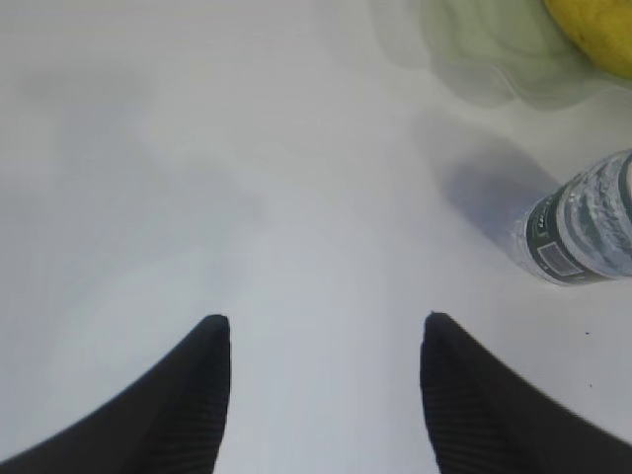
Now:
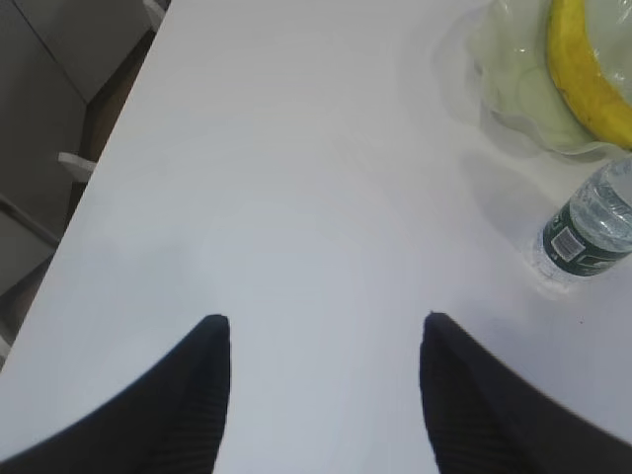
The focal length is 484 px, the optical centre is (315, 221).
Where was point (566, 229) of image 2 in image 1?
[553, 244]
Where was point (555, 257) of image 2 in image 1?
[544, 267]
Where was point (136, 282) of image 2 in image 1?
[29, 370]
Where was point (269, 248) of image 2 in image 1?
[180, 297]
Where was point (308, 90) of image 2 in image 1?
[195, 58]
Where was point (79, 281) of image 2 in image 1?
out of view
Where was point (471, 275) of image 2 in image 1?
[439, 289]
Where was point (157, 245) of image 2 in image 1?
[43, 317]
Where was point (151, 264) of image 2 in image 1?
[42, 342]
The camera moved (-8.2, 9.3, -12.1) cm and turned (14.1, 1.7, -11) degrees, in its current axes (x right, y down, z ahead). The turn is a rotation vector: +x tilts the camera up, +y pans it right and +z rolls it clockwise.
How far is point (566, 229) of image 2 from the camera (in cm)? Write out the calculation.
Match in image 1: (553, 244)
Lens distortion: small
Corrected for the turn = (553, 244) rotated by (-14.1, -1.7, 11) degrees = (527, 412)
Shift in y = 412 − 229 = 183 px
Pixels from centre = 412 − 221 = 191 px
Depth = (focal length × move down − pixels from centre × move ahead) ÷ shift = (484 × 9.3 − 191 × (-12.1)) ÷ 183 = (4501.2 − (-2311.1)) ÷ 183 = 6812.3 ÷ 183 = 37.2 cm
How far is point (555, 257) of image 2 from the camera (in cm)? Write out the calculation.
Match in image 1: (544, 267)
Lens distortion: small
Corrected for the turn = (544, 267) rotated by (-14.1, -1.7, 11) degrees = (516, 436)
Shift in y = 436 − 257 = 179 px
Pixels from centre = 436 − 221 = 215 px
Depth = (focal length × move down − pixels from centre × move ahead) ÷ shift = (484 × 9.3 − 215 × (-12.1)) ÷ 179 = (4501.2 − (-2601.5)) ÷ 179 = 7102.7 ÷ 179 = 39.7 cm
